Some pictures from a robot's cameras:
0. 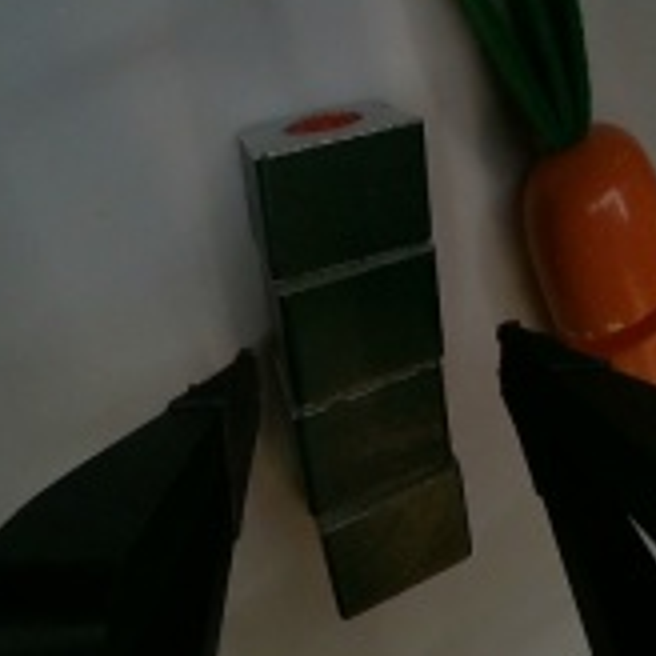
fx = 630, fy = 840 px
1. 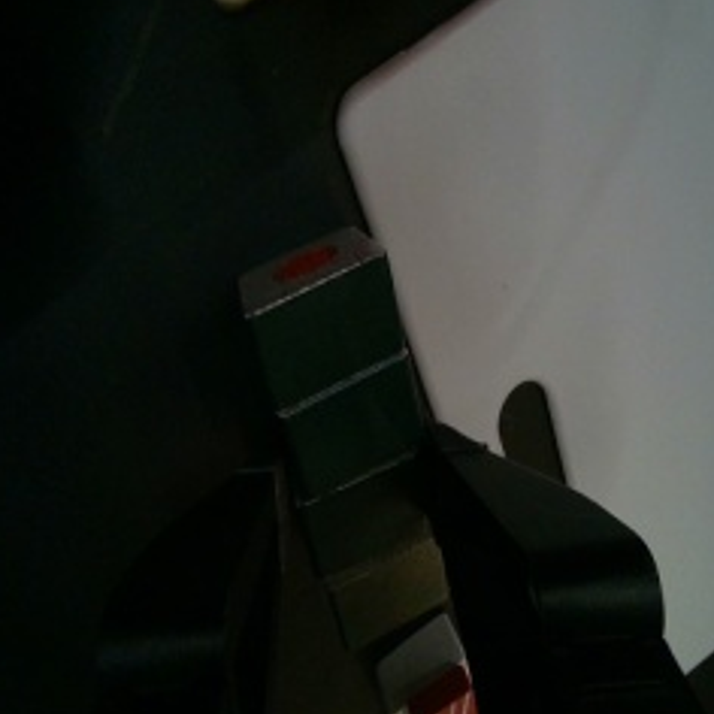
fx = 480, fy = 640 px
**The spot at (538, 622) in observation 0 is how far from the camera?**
22.2 centimetres

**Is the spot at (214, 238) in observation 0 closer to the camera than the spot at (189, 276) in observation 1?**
nope

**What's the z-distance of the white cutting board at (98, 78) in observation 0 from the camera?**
15.1 centimetres

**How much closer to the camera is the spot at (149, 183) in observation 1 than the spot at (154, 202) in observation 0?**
4.0 centimetres

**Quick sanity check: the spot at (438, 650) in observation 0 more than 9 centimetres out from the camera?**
yep

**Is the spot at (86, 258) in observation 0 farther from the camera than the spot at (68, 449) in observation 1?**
yep

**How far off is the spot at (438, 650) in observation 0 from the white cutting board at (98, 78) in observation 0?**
16.9 centimetres

